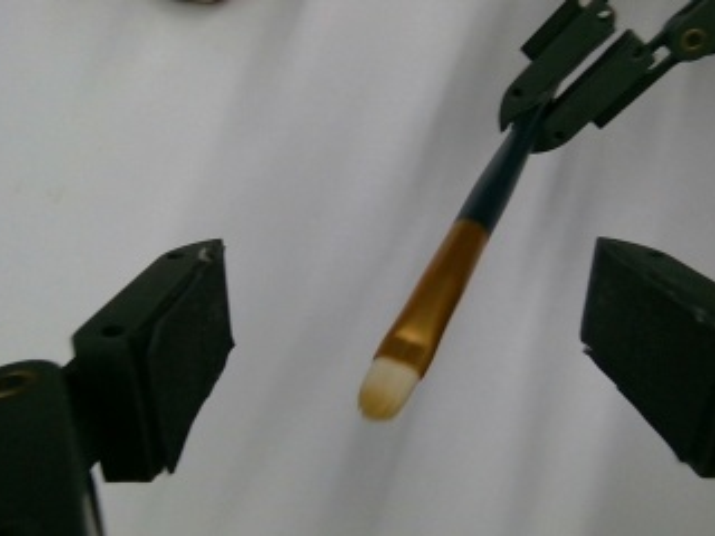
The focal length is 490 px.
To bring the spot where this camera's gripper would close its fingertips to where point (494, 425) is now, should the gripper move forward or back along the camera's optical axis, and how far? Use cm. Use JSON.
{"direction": "forward", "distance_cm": 7.3}

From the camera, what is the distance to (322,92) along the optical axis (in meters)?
0.22

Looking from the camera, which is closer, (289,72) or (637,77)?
(637,77)

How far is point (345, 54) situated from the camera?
22.1 centimetres

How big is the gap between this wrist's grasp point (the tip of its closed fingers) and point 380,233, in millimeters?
95

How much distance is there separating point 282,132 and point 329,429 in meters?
0.13

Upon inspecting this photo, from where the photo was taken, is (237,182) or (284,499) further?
(237,182)

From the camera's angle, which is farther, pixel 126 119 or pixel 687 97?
pixel 126 119

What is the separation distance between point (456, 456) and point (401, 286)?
0.07 metres

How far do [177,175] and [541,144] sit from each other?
0.16 meters

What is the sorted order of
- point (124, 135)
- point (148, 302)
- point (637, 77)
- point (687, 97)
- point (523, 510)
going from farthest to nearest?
point (124, 135) > point (687, 97) > point (523, 510) > point (637, 77) > point (148, 302)

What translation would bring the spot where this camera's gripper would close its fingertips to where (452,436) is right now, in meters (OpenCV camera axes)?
(0.022, 0.059, 0.074)

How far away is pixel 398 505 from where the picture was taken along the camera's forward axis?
0.18 meters

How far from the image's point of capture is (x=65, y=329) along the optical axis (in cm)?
21.2

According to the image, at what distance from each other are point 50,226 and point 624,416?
0.840ft

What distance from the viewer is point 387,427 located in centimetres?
18.9

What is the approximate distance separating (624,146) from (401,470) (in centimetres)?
16.2

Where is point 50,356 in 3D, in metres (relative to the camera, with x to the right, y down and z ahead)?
(-0.132, 0.038, 0.211)

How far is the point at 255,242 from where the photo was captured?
21.0 cm

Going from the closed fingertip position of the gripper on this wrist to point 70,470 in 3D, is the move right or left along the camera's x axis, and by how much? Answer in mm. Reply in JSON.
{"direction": "left", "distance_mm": 47}

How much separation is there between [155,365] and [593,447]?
0.552 feet

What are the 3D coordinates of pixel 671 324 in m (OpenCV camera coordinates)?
(0.052, 0.009, 0.077)

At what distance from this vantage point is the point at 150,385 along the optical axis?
73 mm

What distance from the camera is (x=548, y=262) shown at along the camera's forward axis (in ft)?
0.64

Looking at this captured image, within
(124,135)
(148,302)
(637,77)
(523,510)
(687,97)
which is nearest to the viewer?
(148,302)

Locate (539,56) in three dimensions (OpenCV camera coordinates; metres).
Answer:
(0.049, -0.056, 0.127)

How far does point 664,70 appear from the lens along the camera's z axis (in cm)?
12.2
